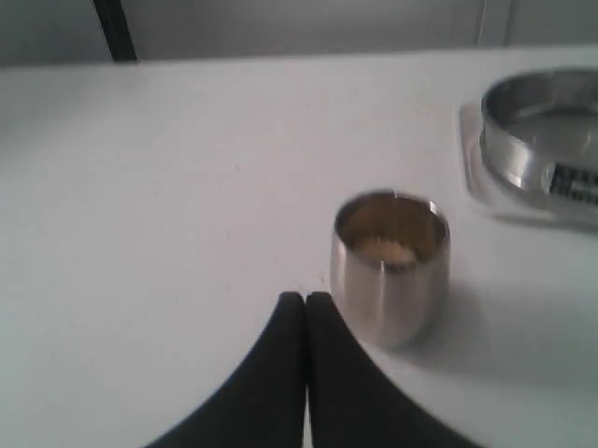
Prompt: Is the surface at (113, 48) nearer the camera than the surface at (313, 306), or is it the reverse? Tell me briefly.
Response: The surface at (313, 306) is closest.

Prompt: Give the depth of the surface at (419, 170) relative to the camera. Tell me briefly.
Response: I'd estimate 0.442 metres.

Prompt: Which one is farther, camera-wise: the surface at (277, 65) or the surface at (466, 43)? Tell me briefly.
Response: The surface at (466, 43) is further away.

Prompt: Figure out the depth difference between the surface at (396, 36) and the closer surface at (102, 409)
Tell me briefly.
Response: Roughly 0.781 metres farther from the camera.

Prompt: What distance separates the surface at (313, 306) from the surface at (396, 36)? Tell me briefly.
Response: Straight line: 1.049 metres.

